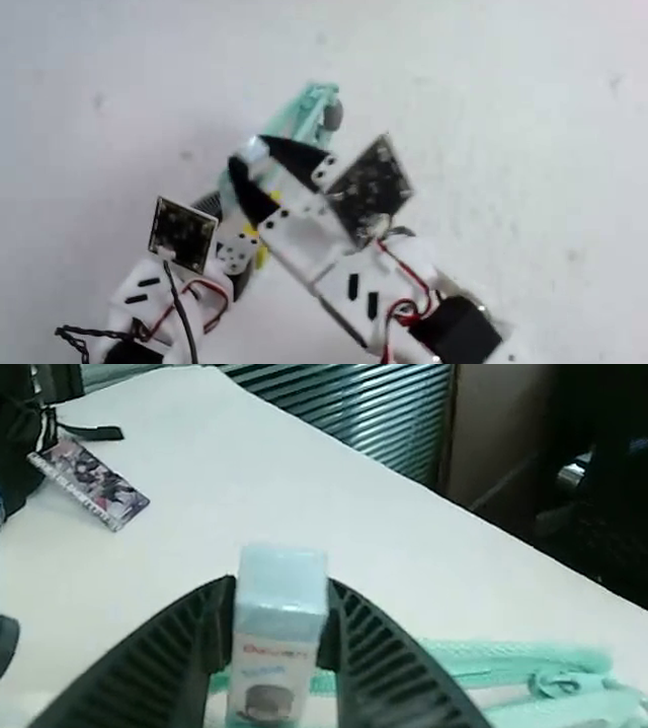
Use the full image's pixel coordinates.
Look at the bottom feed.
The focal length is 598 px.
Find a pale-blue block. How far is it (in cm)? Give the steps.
Position in the image: (280, 574)
Edges: (234, 631), (318, 640)
Apparent size = sqrt((318 - 234)^2 + (640 - 631)^2) = 84 px
Real size: about 1.8 cm
Depth = focal length * real size / apparent size = 598 * 1.8 / 84 = 12.8 cm
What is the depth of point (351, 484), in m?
0.581
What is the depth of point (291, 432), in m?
0.650
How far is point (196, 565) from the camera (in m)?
0.475
